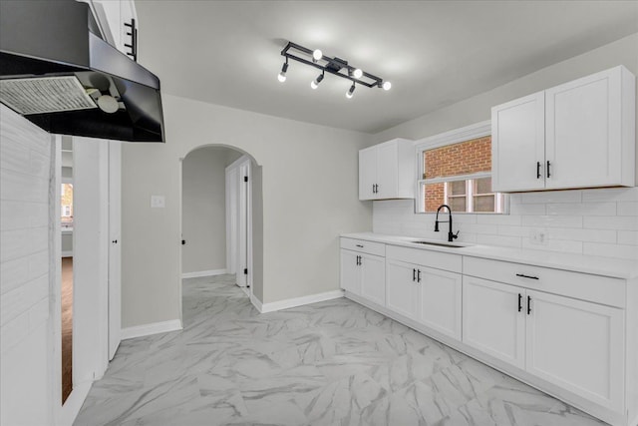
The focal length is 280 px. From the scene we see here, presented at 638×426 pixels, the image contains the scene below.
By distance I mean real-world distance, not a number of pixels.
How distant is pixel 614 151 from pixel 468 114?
1456 millimetres

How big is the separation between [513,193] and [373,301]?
1924 millimetres

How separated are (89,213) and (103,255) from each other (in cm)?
35

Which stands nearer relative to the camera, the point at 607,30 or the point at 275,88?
the point at 607,30

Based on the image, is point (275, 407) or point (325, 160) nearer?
point (275, 407)

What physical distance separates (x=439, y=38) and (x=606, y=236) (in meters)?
1.95

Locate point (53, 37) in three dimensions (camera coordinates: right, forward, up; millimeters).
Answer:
(-467, 489, 309)

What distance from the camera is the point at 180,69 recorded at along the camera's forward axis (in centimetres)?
248

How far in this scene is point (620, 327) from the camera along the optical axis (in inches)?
62.8

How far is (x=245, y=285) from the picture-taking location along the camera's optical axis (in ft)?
14.8

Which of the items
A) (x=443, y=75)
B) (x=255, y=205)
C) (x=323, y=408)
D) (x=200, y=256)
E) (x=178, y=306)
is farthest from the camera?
(x=200, y=256)

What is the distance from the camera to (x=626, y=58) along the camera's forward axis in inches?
80.0

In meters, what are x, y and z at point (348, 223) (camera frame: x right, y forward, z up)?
(0.45, 4.24, -0.17)

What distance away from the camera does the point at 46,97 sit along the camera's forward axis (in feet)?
2.41

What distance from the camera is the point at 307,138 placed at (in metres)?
3.90

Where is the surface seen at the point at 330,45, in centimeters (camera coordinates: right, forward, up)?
(9, 213, 128)

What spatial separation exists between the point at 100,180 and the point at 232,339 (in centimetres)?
184

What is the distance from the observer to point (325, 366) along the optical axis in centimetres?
230

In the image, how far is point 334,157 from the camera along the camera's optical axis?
413 cm

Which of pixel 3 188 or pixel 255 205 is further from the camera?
pixel 255 205

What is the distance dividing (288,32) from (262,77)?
719 millimetres

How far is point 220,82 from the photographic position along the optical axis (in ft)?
8.93

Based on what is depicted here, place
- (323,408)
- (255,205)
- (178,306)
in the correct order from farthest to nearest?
(255,205) > (178,306) > (323,408)
